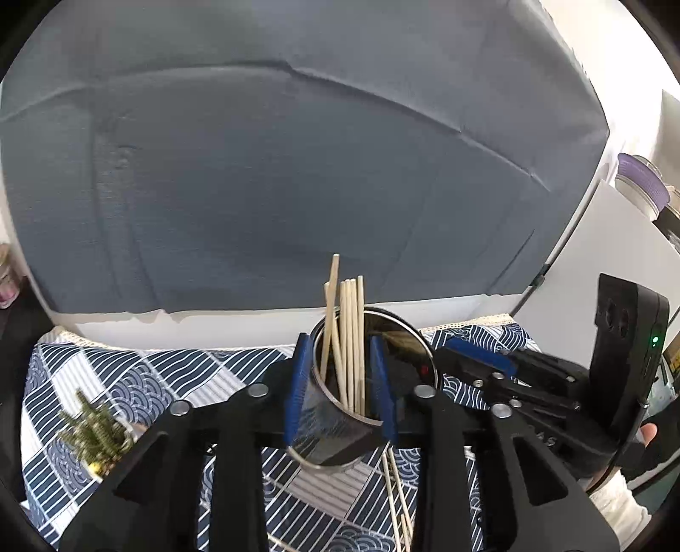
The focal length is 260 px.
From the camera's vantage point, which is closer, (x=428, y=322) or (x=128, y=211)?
(x=128, y=211)

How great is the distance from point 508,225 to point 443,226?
187 mm

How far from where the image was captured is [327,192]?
0.905ft

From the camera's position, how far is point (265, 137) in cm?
21.1

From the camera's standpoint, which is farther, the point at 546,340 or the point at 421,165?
the point at 546,340

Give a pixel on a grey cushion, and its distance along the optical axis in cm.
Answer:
[297, 170], 24.6 cm

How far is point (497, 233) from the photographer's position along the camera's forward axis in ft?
1.421

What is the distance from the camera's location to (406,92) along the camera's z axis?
0.215 metres

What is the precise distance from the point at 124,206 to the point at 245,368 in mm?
242

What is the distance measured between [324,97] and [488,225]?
14.18 inches

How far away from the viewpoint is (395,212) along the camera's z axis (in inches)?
12.79

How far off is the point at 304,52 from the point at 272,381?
9.67 inches

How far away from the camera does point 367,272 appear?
0.390 m

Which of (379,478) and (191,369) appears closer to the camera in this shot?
(379,478)

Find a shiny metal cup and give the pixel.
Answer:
(340, 425)

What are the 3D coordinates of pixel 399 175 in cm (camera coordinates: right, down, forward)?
(7.1, -11.9, 28.6)

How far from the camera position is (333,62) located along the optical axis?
0.582 feet

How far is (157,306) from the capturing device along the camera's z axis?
0.301 m

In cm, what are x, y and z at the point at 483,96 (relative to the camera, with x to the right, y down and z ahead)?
(18.2, -22.8, 23.3)
